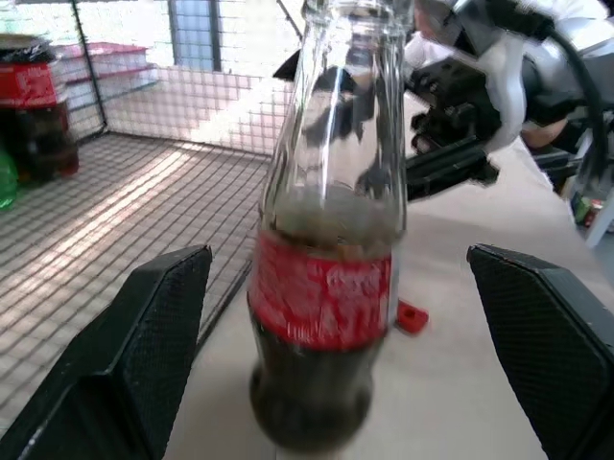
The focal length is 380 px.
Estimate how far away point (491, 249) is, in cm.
9.3
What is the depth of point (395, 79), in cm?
11.8
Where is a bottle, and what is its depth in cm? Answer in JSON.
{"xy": [322, 299], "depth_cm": 12.0}
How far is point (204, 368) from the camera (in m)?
0.197
